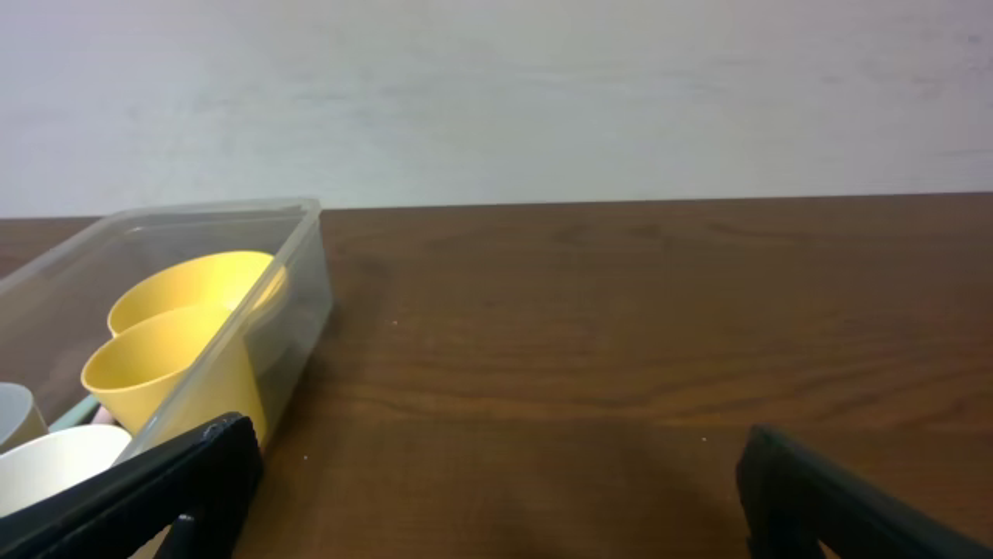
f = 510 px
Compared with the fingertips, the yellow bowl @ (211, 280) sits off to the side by 220 millimetres to the left.
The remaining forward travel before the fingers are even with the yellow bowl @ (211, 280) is 281 millimetres.
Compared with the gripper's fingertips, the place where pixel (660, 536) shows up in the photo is lower.
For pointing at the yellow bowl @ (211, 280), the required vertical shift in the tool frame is down.
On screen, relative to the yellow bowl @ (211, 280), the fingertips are lower.
